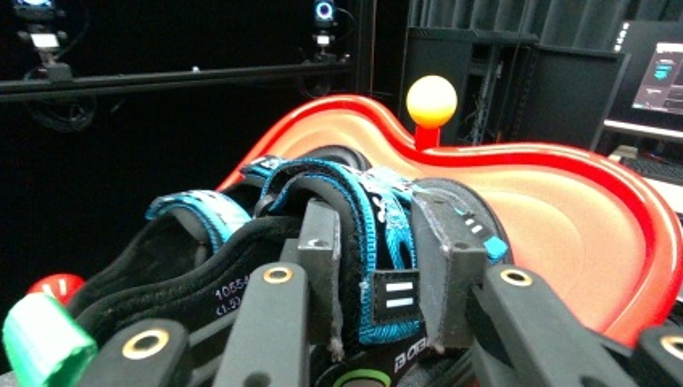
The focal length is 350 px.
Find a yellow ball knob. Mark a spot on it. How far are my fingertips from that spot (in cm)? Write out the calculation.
Where the fingertips would meet: at (368, 213), depth ≈ 11.2 cm
Yellow ball knob: at (432, 100), depth ≈ 22.6 cm
Forward = object depth − fingertip depth = 22.6 − 11.2 = 11.4 cm
Right of the fingertips ≈ 5.0 cm
Down from the fingertips ≈ -6.6 cm
Straight-line distance = √(forward² + right² + down²) = √(11.4² + 5.0² + (-6.6)²) = 14.1 cm
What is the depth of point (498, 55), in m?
1.607
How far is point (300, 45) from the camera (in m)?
1.342
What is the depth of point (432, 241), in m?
0.083
